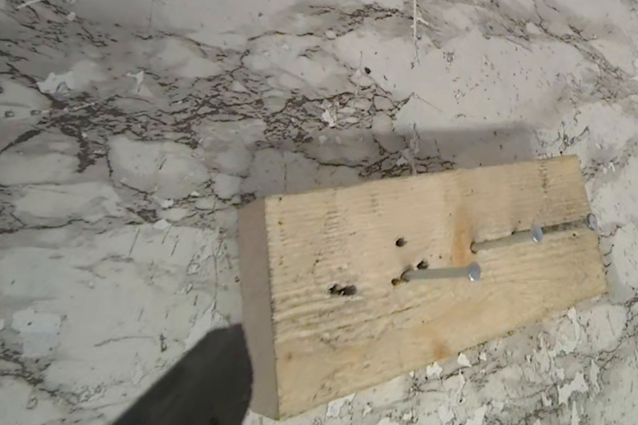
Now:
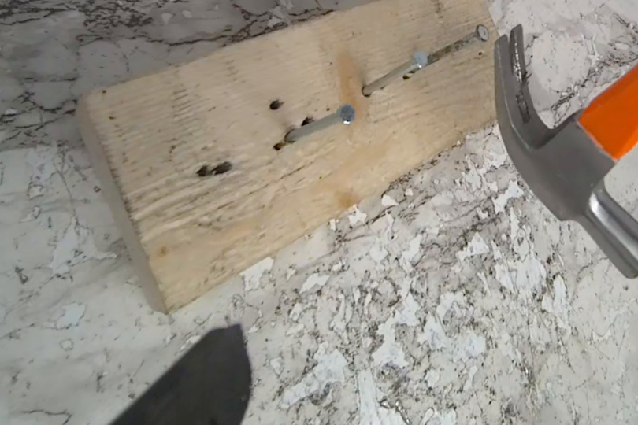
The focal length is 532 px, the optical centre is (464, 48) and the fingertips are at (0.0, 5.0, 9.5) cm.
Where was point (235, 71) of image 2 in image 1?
[376, 203]
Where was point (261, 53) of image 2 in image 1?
[398, 193]
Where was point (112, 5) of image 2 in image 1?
[287, 121]
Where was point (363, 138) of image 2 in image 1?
[464, 293]
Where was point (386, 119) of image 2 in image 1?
[486, 279]
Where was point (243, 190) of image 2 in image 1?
[361, 316]
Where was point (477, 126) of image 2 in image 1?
[561, 305]
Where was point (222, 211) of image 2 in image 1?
[340, 332]
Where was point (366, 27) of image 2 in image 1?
[483, 188]
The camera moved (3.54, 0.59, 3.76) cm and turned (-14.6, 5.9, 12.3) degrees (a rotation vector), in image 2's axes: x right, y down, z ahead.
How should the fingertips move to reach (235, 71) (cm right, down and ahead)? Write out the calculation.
Same point in image 1: (376, 203)
Lens distortion: small
Without the rotation = (376, 203) rotated by (14.6, -5.9, -12.3) degrees = (344, 86)
Parallax in x = 344 - 235 = 109 px
Pixels from centre = 344 - 464 = -120 px
Depth = (focal length × move right - pixels from centre × move ahead) / parallax = (532 × 3.54 - (-120) × 3.76) / 109 = (1883.28 - (-451.2)) / 109 = 2334.48 / 109 = 21.4 cm
Right of the camera = (x - centre x) × depth / focal length = (235 - 464) × 21.4 / 532 = -9.2 cm
Down from the camera = (y - centre y) × depth / focal length = (71 - 48) × 21.4 / 532 = 0.9 cm
Offset = (right, down, depth) - fingertips = (-9.2, 0.9, 21.4) - (0.0, 5.0, 9.5) = (-9.2, -4.1, 11.9) cm
Is that point where the fingertips would close? no
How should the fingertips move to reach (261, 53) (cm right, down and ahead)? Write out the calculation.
Same point in image 1: (398, 193)
Lens distortion: small
Without the rotation = (398, 193) rotated by (14.6, -5.9, -12.3) degrees = (363, 72)
Parallax in x = 363 - 261 = 102 px
Pixels from centre = 363 - 464 = -101 px
Depth = (focal length × move right - pixels from centre × move ahead) / parallax = (532 × 3.54 - (-101) × 3.76) / 102 = (1883.28 - (-379.76)) / 102 = 2263.04 / 102 = 22.2 cm
Right of the camera = (x - centre x) × depth / focal length = (261 - 464) × 22.2 / 532 = -8.5 cm
Down from the camera = (y - centre y) × depth / focal length = (53 - 48) × 22.2 / 532 = 0.2 cm
Offset = (right, down, depth) - fingertips = (-8.5, 0.2, 22.2) - (0.0, 5.0, 9.5) = (-8.5, -4.8, 12.7) cm
Is that point where the fingertips would close? no
